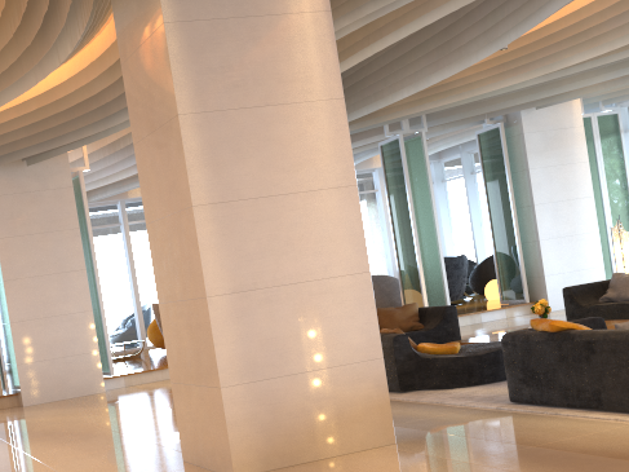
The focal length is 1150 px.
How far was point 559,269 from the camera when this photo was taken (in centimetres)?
2031

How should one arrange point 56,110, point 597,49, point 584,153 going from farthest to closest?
point 584,153, point 597,49, point 56,110

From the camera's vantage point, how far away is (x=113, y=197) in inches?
969

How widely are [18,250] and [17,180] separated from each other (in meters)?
1.03

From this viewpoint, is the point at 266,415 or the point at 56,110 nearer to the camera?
the point at 266,415

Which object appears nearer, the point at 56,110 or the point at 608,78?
the point at 56,110

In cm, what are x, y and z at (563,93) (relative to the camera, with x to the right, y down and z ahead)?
(410, -232, 1944)

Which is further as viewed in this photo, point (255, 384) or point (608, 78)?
point (608, 78)

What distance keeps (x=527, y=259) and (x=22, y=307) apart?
9013 mm

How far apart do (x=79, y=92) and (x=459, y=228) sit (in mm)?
15500

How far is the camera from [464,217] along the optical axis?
90.3 feet

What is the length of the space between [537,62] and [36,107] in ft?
22.2

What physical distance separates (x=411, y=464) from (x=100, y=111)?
27.0 ft

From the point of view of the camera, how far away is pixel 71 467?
9401mm

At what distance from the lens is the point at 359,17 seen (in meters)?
10.5

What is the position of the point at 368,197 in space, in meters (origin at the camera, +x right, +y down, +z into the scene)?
(1.28, -0.91, 27.58)

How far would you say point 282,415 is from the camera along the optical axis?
25.9 ft

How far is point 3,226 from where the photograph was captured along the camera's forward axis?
16632 millimetres

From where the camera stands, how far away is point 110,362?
57.0 feet

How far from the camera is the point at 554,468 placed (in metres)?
6.51

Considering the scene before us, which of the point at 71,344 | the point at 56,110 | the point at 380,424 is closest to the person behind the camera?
the point at 380,424

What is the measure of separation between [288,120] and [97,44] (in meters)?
4.76

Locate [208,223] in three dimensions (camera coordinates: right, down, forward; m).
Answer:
(-0.72, -0.09, 7.81)
